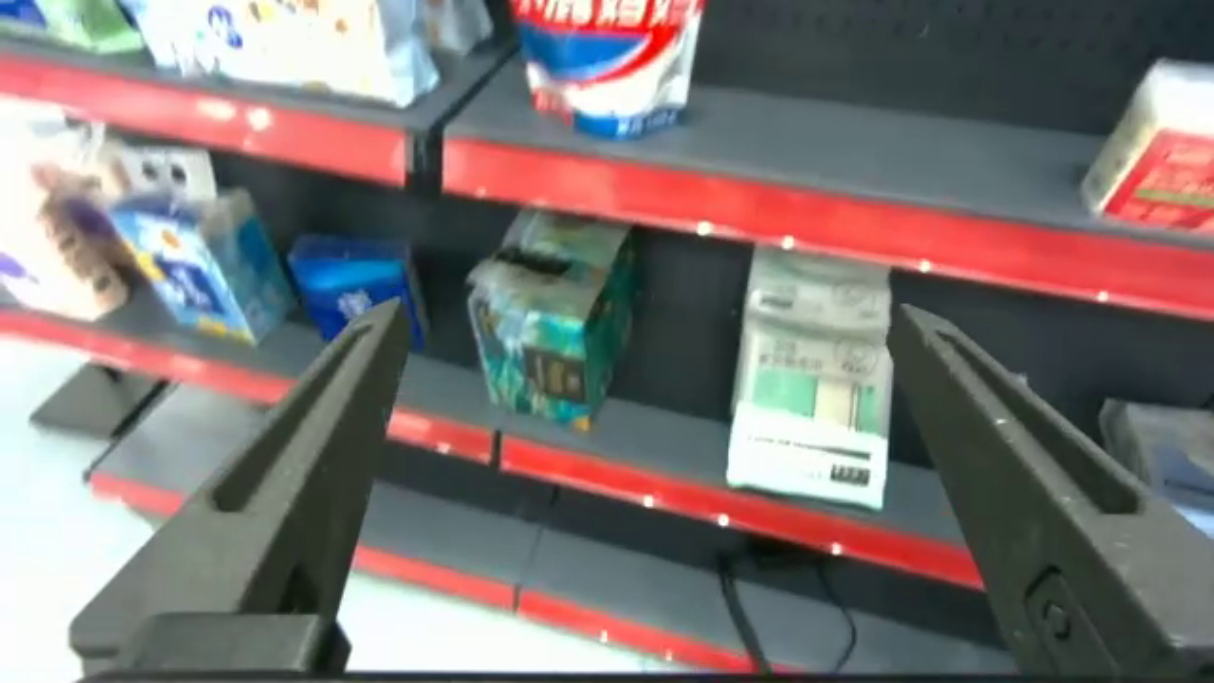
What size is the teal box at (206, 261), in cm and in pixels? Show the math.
Actual span ≈ 19.7 cm
Edge pixels: (176, 200), (247, 343)
Span in pixels = √((247 - 176)² + (343 - 200)²) = 160 px
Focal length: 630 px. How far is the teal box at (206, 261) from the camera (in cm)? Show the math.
Depth = focal length × actual span / span in pixels = 630 × 19.7 / 160 = 77.6 cm
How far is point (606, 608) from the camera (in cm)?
96.8
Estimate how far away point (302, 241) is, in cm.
77.6
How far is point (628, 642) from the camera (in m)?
0.989
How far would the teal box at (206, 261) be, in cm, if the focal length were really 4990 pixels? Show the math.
Depth = focal length × actual span / span in pixels = 4990 × 19.7 / 160 = 614.4 cm
